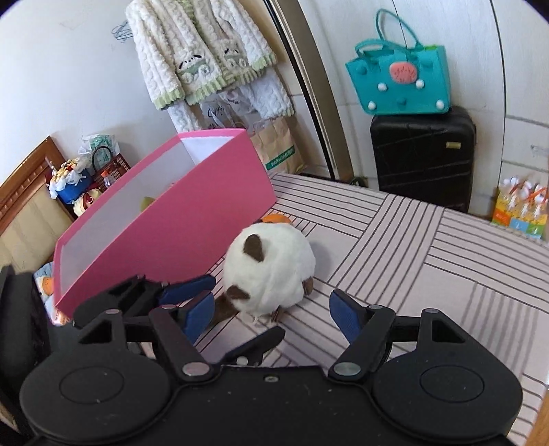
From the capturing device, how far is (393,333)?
8.1cm

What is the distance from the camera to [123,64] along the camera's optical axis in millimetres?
1086

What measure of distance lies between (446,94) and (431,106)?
67 mm

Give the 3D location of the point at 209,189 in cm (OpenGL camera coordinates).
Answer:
(-6.6, 5.4, -26.9)

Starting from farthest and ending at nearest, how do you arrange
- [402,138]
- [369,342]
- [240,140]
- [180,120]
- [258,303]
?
[180,120], [402,138], [240,140], [258,303], [369,342]

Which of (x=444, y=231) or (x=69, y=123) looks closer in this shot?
(x=444, y=231)

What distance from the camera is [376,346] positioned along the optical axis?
0.066 m

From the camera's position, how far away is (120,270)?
222 mm

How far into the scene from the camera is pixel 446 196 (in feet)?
2.331

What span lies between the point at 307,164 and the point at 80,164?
1.280 m

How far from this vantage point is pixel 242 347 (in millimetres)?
160

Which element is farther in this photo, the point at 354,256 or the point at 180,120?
the point at 180,120

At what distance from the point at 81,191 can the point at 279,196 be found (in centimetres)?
123.0

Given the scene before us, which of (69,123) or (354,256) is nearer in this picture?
(354,256)

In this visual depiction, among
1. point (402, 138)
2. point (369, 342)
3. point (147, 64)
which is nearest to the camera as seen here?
point (369, 342)

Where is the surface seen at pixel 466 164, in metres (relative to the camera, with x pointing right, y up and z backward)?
(0.599, 0.226, -0.591)

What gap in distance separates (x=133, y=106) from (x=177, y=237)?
148.0 cm

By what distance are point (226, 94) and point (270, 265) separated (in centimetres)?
141.0

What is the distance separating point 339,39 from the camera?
0.712 meters

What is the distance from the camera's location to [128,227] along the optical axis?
8.54 inches

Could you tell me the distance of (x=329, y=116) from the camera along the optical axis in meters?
1.071

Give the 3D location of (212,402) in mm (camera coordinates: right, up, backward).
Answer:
(-12, -34, -45)

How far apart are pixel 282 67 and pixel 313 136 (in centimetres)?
41.2
